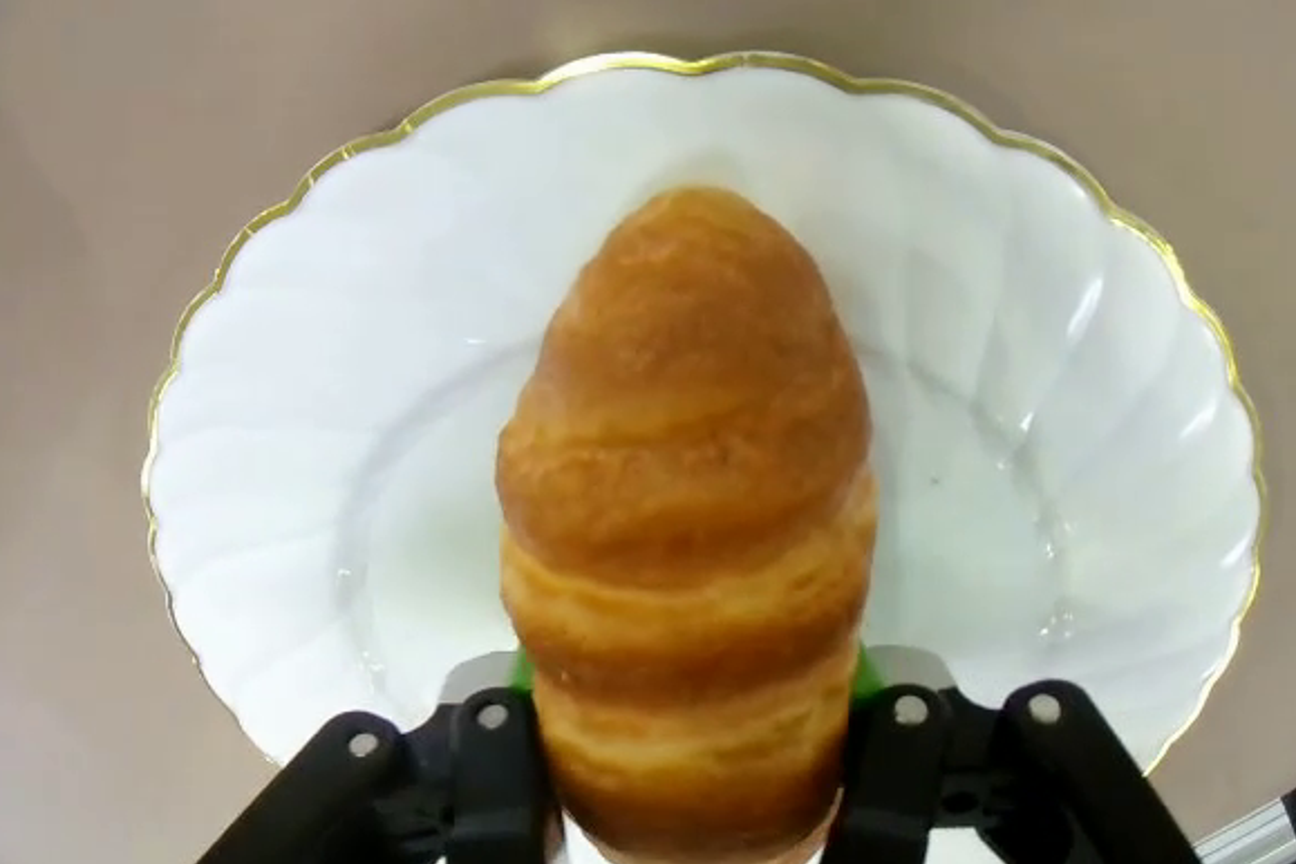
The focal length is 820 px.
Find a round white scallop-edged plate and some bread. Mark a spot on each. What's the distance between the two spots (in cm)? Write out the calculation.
Round white scallop-edged plate: at (1064, 424), depth ≈ 12.4 cm
Bread: at (686, 484), depth ≈ 9.2 cm
Offset in the image plane ≈ 6.5 cm
Depth offset = 12.4 - 9.2 = 3.2 cm
Straight-line distance = sqrt(offset in the image plane^2 + depth offset^2) = sqrt(6.5^2 + 3.2^2) = 7.2 cm
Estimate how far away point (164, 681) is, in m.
0.188
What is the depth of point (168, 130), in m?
0.117
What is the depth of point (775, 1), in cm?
10.2
